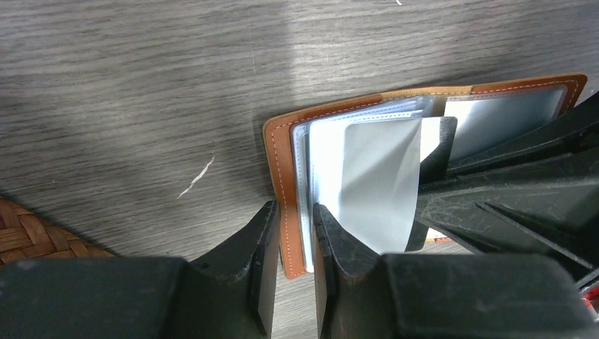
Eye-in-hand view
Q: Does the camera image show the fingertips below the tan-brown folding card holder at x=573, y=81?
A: Yes.
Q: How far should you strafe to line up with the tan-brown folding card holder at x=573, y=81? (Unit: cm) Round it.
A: Approximately 14 centimeters to the right.
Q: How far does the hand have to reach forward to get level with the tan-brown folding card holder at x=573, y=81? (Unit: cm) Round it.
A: Estimated 4 centimeters.
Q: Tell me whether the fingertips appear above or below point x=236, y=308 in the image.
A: The fingertips appear above point x=236, y=308 in the image.
